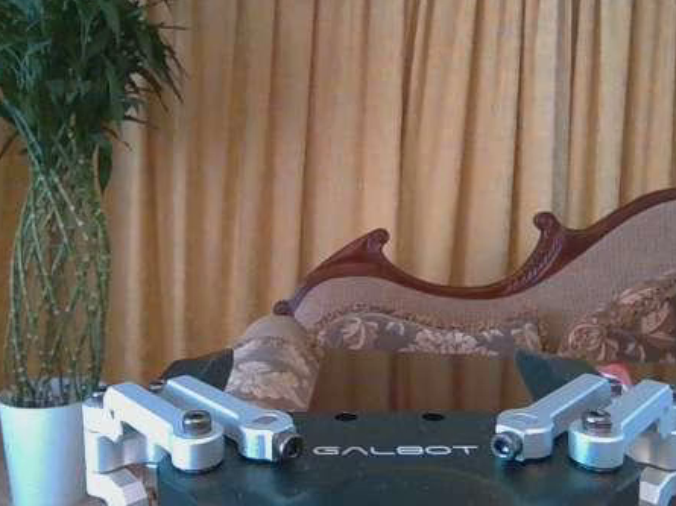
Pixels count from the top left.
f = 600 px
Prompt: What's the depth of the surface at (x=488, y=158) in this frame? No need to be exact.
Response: 98 inches.

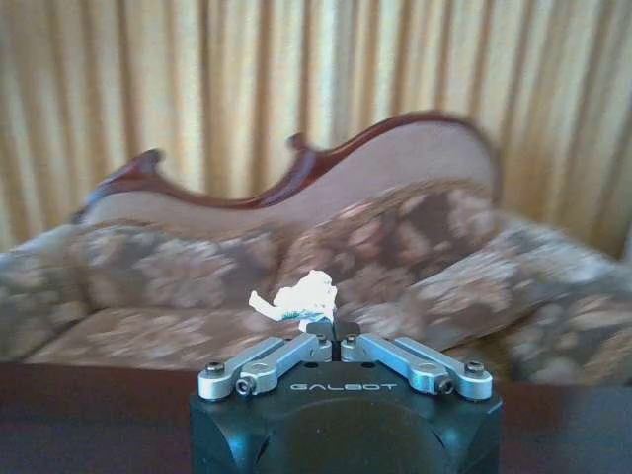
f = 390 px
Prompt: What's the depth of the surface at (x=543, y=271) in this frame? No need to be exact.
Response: 40 inches.

